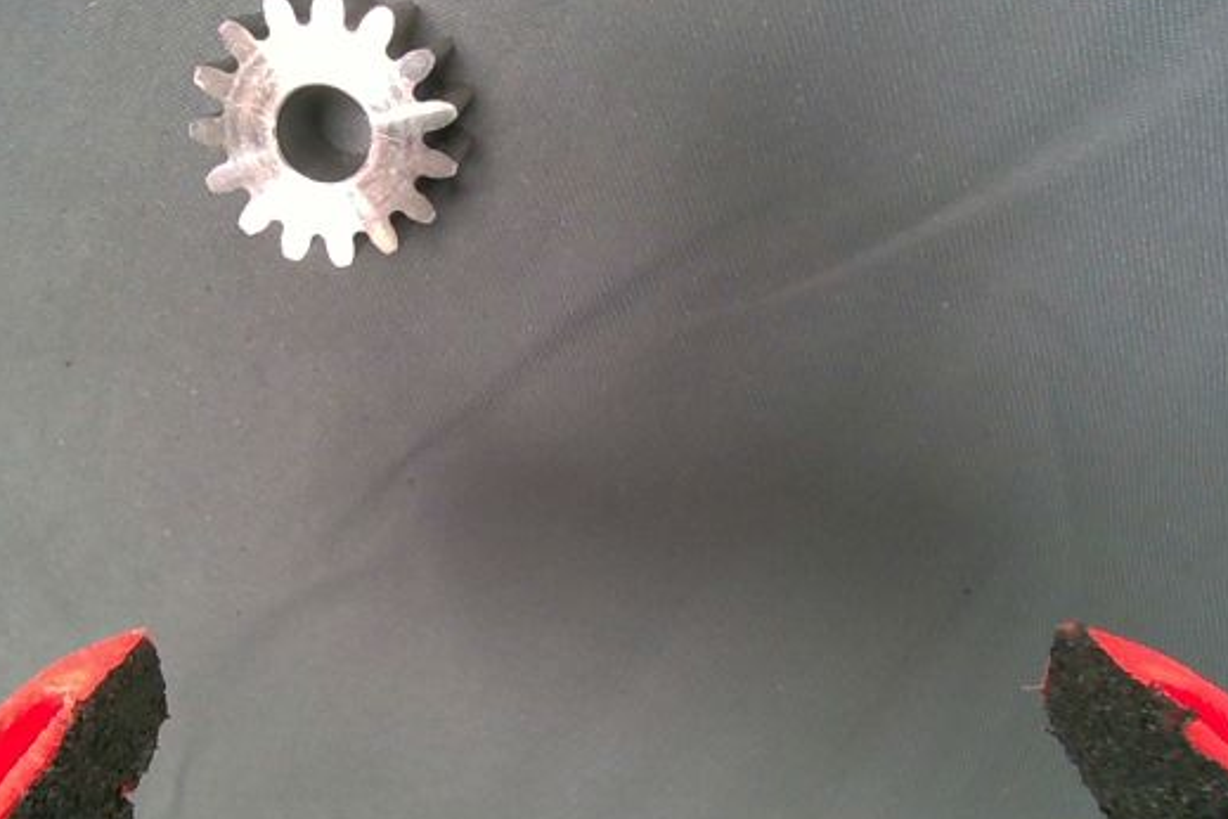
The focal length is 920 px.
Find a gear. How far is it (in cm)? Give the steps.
Location: (318, 55)
Edges: (245, 28), (396, 211)
Size in pixels = sqrt((396 - 245)^2 + (211 - 28)^2) = 237 px
Physical size: about 3.3 cm
Distance from the camera = focal length * physical size / size in pixels = 920 * 3.3 / 237 = 12.8 cm
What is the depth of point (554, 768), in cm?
22.8
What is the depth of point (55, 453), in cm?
19.2
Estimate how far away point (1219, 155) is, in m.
0.156
